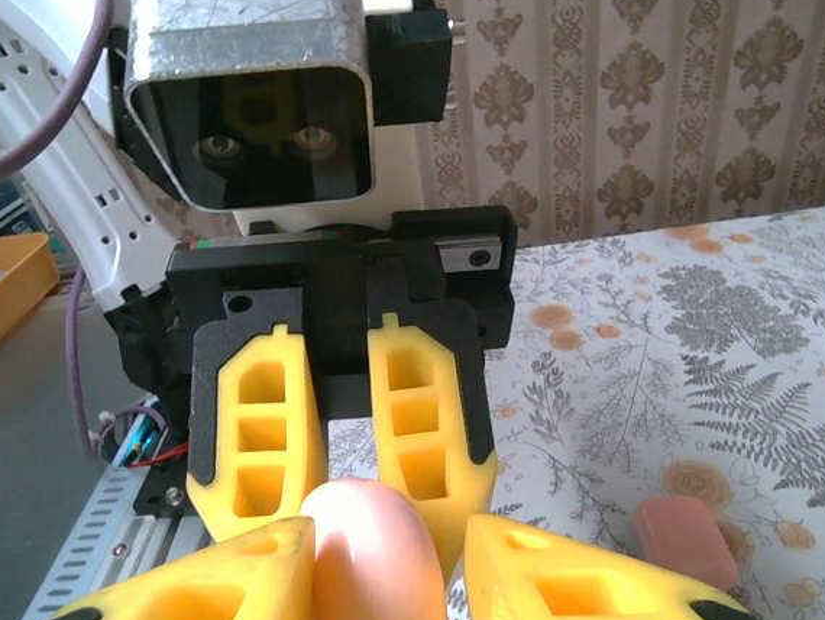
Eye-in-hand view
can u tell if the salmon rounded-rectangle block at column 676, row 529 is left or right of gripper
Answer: right
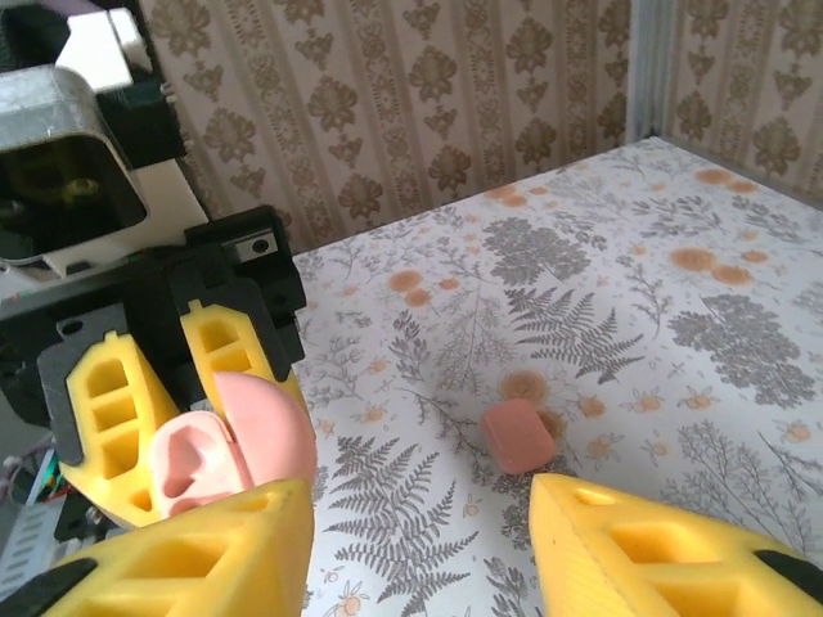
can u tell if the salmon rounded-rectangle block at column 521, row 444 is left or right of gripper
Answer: right
